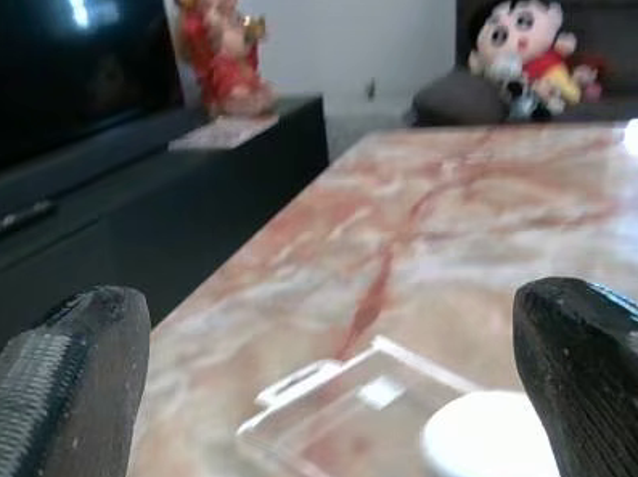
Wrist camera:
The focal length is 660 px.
Input: depth of point column 349, row 265
Output: 509 mm
Input: Along the viewing direction, how far away is point column 535, row 289?
Output: 95 mm
Input: Which is further off, point column 410, row 248 or point column 40, row 370?
Output: point column 410, row 248
Input: Measure how far point column 410, row 248 and point column 349, row 265 are from each other.
Output: 55 mm
Input: What margin of depth does point column 558, row 180 have over point column 92, row 341?
Output: 561 mm
Input: Let me know the depth of point column 553, row 163.
Output: 684 mm
